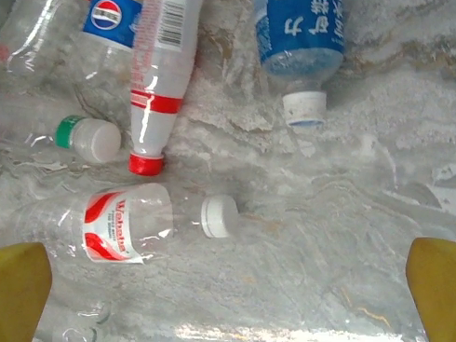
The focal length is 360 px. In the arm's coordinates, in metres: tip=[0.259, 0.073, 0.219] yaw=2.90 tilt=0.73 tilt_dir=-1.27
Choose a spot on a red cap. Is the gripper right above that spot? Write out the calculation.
Red cap: pixel (146, 166)
Spot straight below the gripper: (340, 207)
Error right in the picture ≈ -0.160 m
Error up in the picture ≈ 0.035 m
Picture right, in the arm's axes = (cos(yaw), sin(yaw)) = (cos(2.90), sin(2.90)) = (-0.971, 0.239)
Picture up, in the arm's axes = (-sin(yaw), cos(yaw)) = (-0.239, -0.971)
Move = error right × picture right + error up × picture up = -0.160 × (-0.971, 0.239) + 0.035 × (-0.239, -0.971) = (0.147, -0.072) m
Target = tip + move = (0.259, 0.073) + (0.147, -0.072) = (0.406, 0.001) m
Distance to move = √(0.147² + (-0.072)²) = 0.164 m
Lined up (within 0.02 m)? 0.164 ≥ 0.02, so no
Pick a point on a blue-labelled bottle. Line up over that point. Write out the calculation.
Blue-labelled bottle: pixel (299, 13)
Spot straight below the gripper: (340, 207)
Error right in the picture ≈ -0.010 m
Error up in the picture ≈ 0.131 m
Picture right, in the arm's axes = (cos(yaw), sin(yaw)) = (cos(2.90), sin(2.90)) = (-0.971, 0.239)
Picture up, in the arm's axes = (-sin(yaw), cos(yaw)) = (-0.239, -0.971)
Move = error right × picture right + error up × picture up = -0.010 × (-0.971, 0.239) + 0.131 × (-0.239, -0.971) = (-0.022, -0.130) m
Target = tip + move = (0.259, 0.073) + (-0.022, -0.130) = (0.237, -0.057) m
Distance to move = √((-0.022)² + (-0.130)²) = 0.132 m
Lined up to begin with (within 0.02 m)? 0.132 ≥ 0.02, so no
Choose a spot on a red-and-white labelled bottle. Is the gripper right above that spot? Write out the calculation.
Red-and-white labelled bottle: pixel (127, 224)
Spot straight below the gripper: (340, 207)
Error right in the picture ≈ -0.150 m
Error up in the picture ≈ -0.011 m
Picture right, in the arm's axes = (cos(yaw), sin(yaw)) = (cos(2.90), sin(2.90)) = (-0.971, 0.239)
Picture up, in the arm's axes = (-sin(yaw), cos(yaw)) = (-0.239, -0.971)
Move = error right × picture right + error up × picture up = -0.150 × (-0.971, 0.239) + (-0.011) × (-0.239, -0.971) = (0.148, -0.025) m
Target = tip + move = (0.259, 0.073) + (0.148, -0.025) = (0.407, 0.048) m
Distance to move = √(0.148² + (-0.025)²) = 0.150 m
Lined up (within 0.02 m)? 0.150 ≥ 0.02, so no
